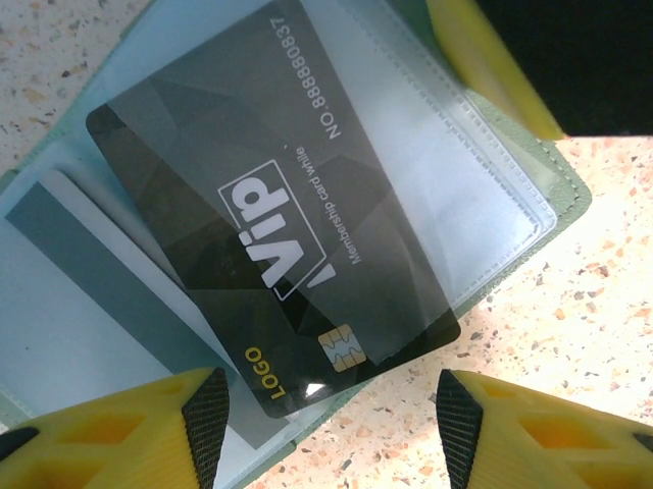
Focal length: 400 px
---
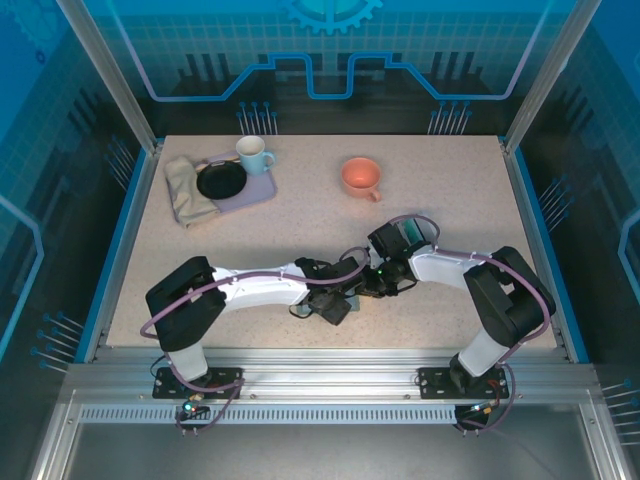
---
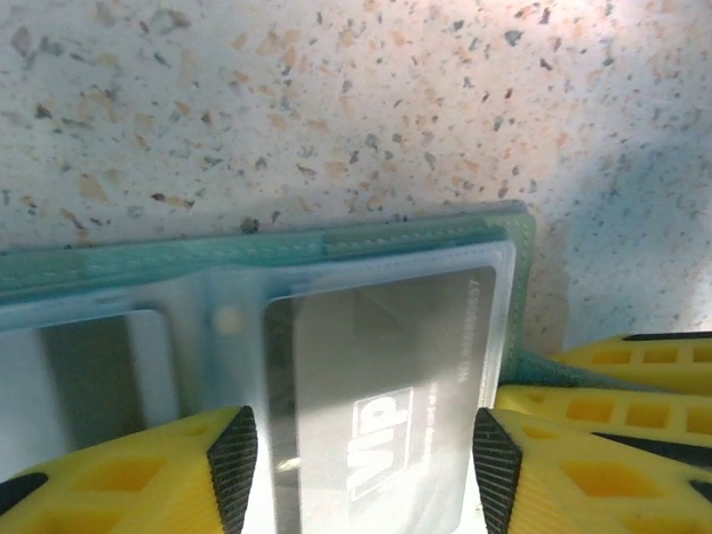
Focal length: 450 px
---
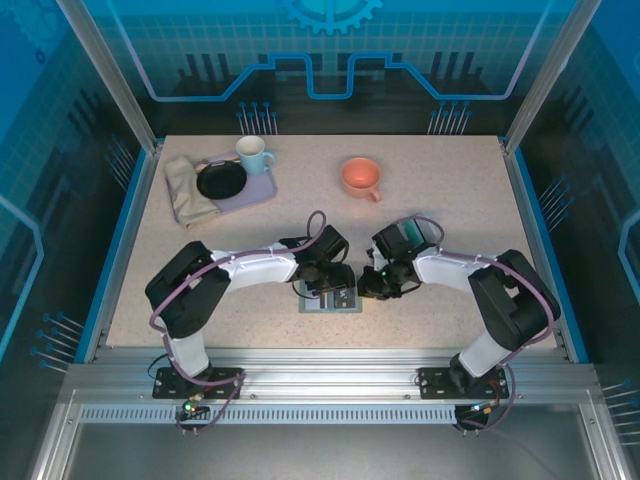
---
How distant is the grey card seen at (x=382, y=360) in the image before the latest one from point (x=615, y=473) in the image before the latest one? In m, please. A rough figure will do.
From point (x=615, y=473) in the image before the latest one to the grey card seen at (x=382, y=360) in the image before the latest one it is 0.05 m.
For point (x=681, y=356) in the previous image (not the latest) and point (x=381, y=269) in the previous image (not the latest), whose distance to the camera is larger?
Seen from the camera, of point (x=681, y=356) in the previous image (not the latest) and point (x=381, y=269) in the previous image (not the latest) the further one is point (x=681, y=356) in the previous image (not the latest).
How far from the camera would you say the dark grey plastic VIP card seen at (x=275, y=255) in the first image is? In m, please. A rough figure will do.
The image puts the dark grey plastic VIP card seen at (x=275, y=255) in the first image at a depth of 0.09 m.
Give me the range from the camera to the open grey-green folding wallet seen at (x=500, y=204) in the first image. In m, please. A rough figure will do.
Looking through the camera, the open grey-green folding wallet seen at (x=500, y=204) in the first image is about 0.09 m away.
